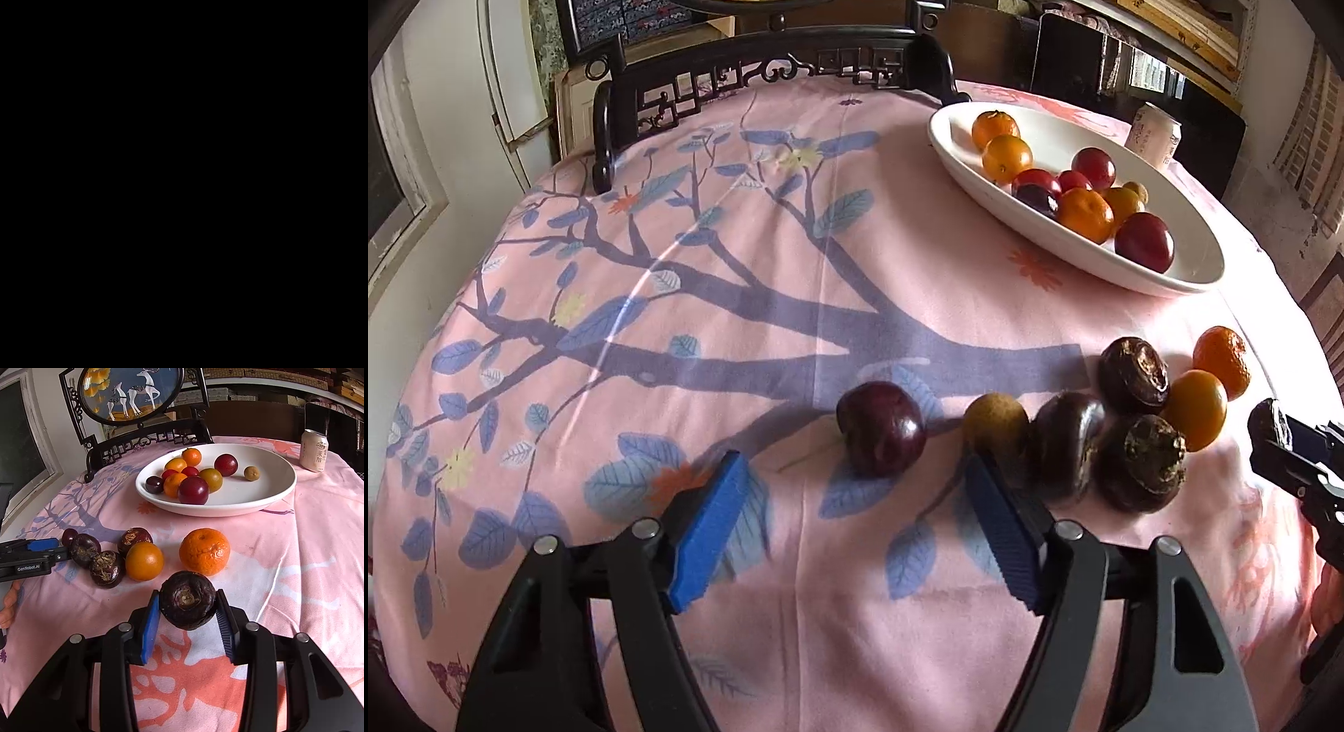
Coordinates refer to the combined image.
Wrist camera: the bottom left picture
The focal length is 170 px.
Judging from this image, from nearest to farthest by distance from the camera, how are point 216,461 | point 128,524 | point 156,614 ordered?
point 156,614 → point 128,524 → point 216,461

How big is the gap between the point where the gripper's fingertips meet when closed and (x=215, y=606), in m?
0.028

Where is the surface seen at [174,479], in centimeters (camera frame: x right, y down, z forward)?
(-1.0, -9.7, 22.1)

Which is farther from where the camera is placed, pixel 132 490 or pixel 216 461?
pixel 132 490

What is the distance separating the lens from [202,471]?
0.217 m

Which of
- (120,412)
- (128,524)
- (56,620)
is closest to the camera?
(56,620)

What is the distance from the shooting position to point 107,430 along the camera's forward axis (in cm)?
118.7

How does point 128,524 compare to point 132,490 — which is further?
point 132,490

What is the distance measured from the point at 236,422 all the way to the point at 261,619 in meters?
1.128

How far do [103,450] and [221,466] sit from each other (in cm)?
40.2

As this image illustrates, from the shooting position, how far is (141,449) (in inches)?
20.19

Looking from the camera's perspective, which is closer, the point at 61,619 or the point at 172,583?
the point at 172,583

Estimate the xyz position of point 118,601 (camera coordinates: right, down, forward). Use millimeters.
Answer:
(-61, 50, 155)

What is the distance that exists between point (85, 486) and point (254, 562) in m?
0.474

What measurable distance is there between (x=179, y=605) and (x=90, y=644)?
0.190ft

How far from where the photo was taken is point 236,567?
0.510 feet

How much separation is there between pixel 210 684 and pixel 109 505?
0.290 m

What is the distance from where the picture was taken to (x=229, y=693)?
86mm

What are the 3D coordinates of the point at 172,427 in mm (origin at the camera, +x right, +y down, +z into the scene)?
(-30, -345, 399)

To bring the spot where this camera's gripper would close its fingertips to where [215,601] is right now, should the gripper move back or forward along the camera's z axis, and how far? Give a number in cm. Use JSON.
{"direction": "back", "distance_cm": 2.4}

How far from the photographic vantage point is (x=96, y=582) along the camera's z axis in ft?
0.523

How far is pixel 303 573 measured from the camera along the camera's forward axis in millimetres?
132

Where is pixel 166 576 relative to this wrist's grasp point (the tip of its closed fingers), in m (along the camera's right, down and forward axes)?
(-0.022, -0.012, 0.036)

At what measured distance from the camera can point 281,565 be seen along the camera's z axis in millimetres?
144

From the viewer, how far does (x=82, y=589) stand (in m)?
0.173

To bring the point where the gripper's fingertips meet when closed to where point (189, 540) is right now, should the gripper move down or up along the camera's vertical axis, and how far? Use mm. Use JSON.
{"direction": "up", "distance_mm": 45}

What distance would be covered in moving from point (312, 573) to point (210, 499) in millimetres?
160
